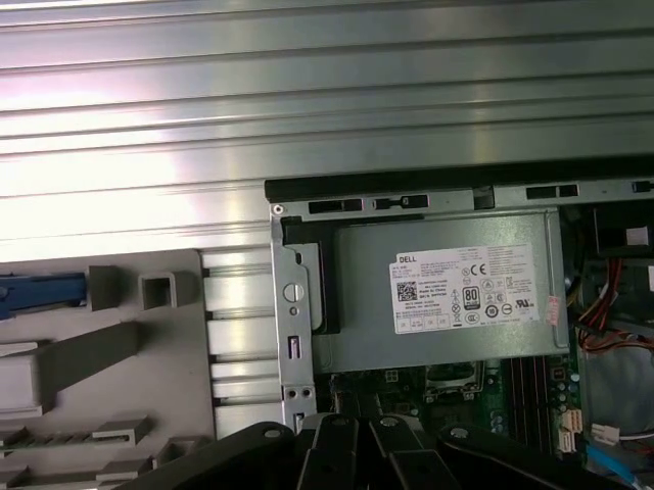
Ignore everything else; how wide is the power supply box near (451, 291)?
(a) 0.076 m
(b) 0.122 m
a
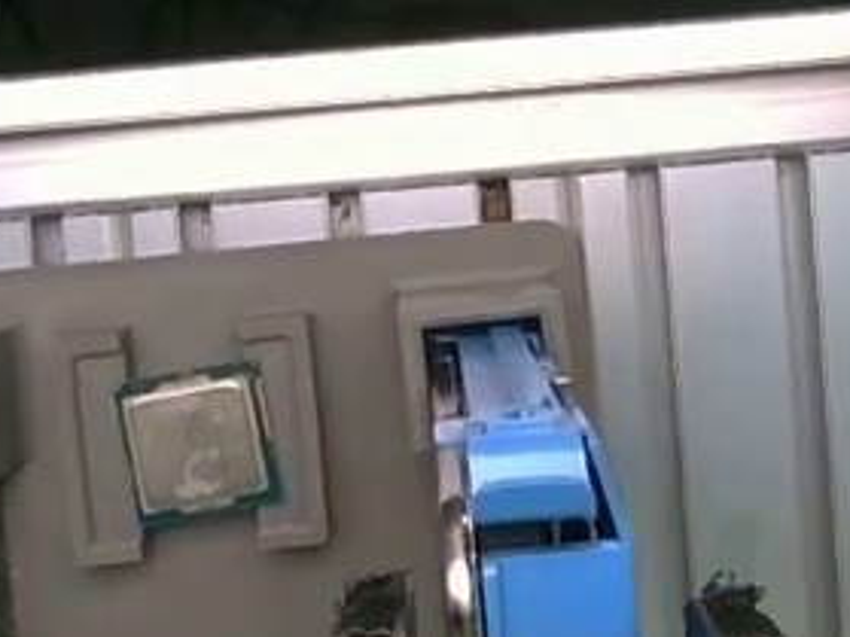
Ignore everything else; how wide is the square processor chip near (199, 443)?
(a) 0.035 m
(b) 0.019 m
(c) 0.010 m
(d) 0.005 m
a
